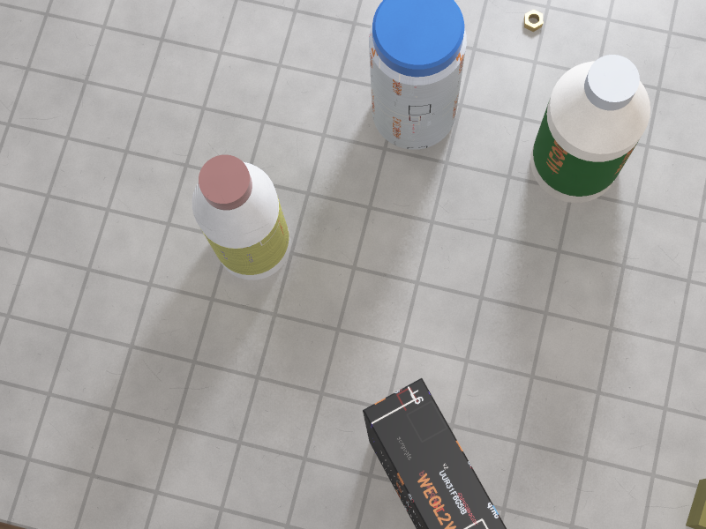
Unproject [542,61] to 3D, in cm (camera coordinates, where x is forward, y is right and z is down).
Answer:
(80.7, 13.8, -14.8)

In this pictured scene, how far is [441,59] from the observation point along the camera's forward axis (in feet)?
2.166

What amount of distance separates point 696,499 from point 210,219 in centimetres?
36.1

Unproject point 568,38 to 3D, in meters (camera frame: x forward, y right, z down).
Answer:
(0.811, 0.158, -0.165)

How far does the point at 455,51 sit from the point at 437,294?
181 mm

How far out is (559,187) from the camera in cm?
75.9

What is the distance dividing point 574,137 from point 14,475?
1.410 ft

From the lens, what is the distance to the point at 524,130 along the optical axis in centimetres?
79.4

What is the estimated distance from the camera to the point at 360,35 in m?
0.817

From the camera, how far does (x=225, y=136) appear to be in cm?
80.1

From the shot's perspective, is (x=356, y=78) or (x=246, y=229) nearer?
(x=246, y=229)

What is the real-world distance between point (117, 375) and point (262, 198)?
182 mm

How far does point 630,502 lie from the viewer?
2.387 feet

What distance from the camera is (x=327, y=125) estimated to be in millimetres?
800

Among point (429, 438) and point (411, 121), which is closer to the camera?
point (429, 438)

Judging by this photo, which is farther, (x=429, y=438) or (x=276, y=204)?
(x=276, y=204)

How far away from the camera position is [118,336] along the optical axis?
76.7 centimetres

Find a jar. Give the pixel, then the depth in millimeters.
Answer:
(416, 70), 662 millimeters
